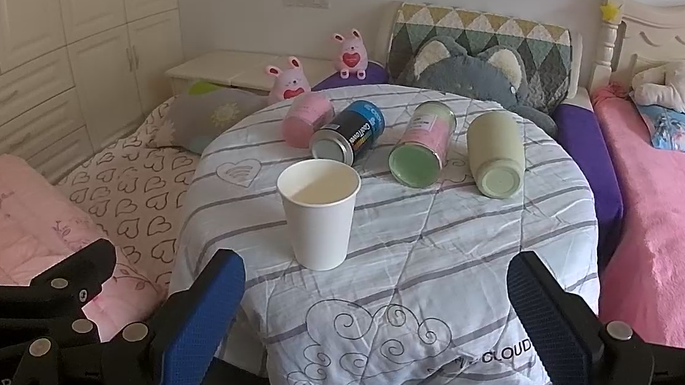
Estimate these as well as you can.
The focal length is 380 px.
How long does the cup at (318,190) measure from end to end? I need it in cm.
10.4
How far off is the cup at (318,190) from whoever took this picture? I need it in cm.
33.2
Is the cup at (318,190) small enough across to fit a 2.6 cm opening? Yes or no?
No.
